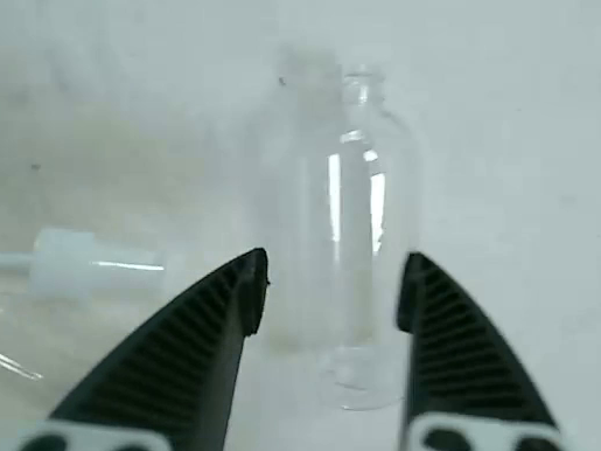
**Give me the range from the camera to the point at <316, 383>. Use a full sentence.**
The estimated depth of the point at <316, 383> from the camera is 210mm.

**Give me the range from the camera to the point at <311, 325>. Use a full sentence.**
The estimated depth of the point at <311, 325> from the camera is 204mm.

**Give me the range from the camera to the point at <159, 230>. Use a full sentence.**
The estimated depth of the point at <159, 230> from the camera is 188mm.

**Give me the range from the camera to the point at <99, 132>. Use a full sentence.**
The estimated depth of the point at <99, 132> from the camera is 178mm.

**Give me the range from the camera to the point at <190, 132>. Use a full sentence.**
The estimated depth of the point at <190, 132> from the camera is 182mm.

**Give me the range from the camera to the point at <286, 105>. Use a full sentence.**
The estimated depth of the point at <286, 105> from the camera is 183mm.

